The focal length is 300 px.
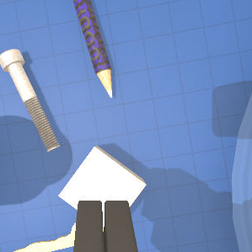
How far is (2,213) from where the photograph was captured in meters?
0.16

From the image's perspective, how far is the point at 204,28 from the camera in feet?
0.56

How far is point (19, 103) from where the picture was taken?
166mm

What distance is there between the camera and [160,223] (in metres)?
0.17

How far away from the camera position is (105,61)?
0.16 meters

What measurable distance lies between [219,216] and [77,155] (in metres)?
0.09

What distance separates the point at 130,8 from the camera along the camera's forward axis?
0.17 m

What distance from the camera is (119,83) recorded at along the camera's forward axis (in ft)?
0.55

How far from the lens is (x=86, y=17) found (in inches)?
6.33

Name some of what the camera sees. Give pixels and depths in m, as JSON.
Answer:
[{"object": "block", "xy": [102, 181], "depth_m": 0.144}, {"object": "bolt", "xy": [29, 97], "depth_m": 0.156}, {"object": "pencil", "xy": [86, 14], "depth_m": 0.161}]

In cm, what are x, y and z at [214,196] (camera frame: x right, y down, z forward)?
(4.8, 3.9, 16.9)

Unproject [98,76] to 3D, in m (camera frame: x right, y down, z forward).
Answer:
(-0.015, -0.026, 0.162)
